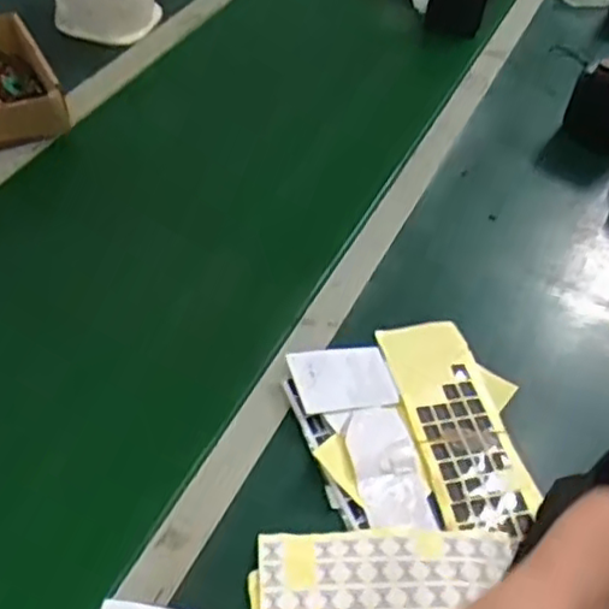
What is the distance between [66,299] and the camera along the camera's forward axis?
1077 mm

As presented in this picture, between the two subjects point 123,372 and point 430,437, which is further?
point 123,372

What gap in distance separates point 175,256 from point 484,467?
0.52 metres

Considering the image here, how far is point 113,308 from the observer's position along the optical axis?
1.08 meters

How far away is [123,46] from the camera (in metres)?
1.16

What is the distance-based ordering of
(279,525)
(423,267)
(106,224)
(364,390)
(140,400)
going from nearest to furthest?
(279,525), (364,390), (423,267), (106,224), (140,400)

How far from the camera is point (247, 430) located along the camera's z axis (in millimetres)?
703

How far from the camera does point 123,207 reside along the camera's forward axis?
3.252 ft

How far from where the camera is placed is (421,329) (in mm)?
781

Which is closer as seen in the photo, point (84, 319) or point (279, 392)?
point (279, 392)

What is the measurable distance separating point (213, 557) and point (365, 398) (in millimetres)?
196

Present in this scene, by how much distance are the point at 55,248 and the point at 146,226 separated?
5.64 inches

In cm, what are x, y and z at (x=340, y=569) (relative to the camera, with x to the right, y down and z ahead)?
(2.8, 21.0, 59.7)

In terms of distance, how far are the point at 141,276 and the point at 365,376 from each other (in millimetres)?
442

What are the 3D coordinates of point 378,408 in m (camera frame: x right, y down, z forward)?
(0.069, 0.097, 0.708)

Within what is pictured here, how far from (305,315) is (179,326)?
0.33m

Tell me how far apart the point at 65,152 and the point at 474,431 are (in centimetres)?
63.3

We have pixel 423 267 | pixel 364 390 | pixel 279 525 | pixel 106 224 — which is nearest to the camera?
pixel 279 525

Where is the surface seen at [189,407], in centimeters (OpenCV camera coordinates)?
(-17.0, 15.2, 112.2)

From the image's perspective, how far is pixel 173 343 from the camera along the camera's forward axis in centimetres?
109.1

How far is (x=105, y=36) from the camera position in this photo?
3.726ft

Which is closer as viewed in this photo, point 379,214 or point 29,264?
point 379,214

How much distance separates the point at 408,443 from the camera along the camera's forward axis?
0.68 m
